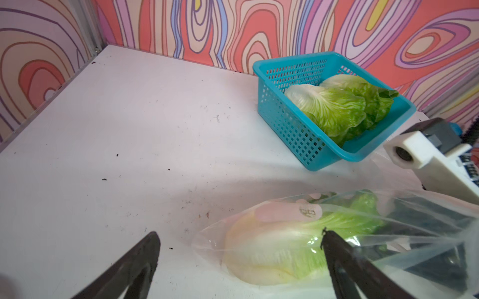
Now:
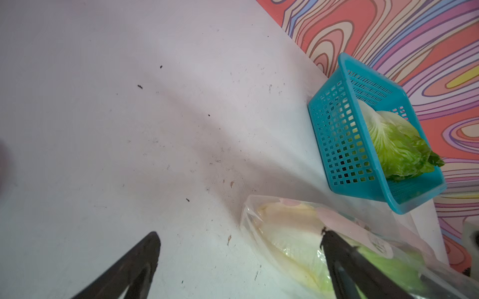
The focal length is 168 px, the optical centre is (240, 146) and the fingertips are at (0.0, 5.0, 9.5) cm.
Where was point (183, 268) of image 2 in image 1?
out of view
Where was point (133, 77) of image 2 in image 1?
[96, 174]
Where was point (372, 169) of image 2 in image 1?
[318, 137]
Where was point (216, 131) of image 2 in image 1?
[179, 178]
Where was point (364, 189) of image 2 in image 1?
[326, 155]
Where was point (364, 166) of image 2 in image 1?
[314, 137]
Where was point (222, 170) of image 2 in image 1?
[195, 208]
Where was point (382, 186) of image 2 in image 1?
[331, 146]
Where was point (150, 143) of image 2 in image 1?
[125, 218]
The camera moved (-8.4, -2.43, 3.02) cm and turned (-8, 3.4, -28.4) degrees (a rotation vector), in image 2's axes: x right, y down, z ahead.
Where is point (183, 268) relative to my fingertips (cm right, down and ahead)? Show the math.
Same point in image 1: out of view, so can't triangulate
Estimated depth ≈ 17.3 cm
Right of the camera ≈ -5.9 cm
Down from the camera ≈ 11.8 cm
From the fingertips = (right, down, depth) - fingertips = (-5.9, 11.8, 17.3) - (0.0, 5.0, 9.5) = (-5.9, 6.8, 7.8) cm
Between the fingers? no
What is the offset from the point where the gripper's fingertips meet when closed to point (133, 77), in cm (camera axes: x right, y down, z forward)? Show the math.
Same point in image 1: (96, 174)
Lens distortion: small
Corrected for the turn = (96, 174) rotated by (8, -3.4, 28.4) degrees = (86, 73)
Parallax in x = 86 - 133 = -47 px
Pixels from centre = 86 - 240 = -154 px
Depth = (focal length × move right - pixels from centre × move ahead) / parallax = (168 × (-8.4) - (-154) × 3.02) / (-47) = (-1411.2 - (-465.08)) / (-47) = -946.12 / (-47) = 20.1 cm
Right of the camera ≈ -12.8 cm
Down from the camera ≈ -7.8 cm
From the fingertips = (right, down, depth) - fingertips = (-12.8, -7.8, 20.1) - (0.0, 5.0, 9.5) = (-12.8, -12.8, 10.6) cm
Between the fingers? no
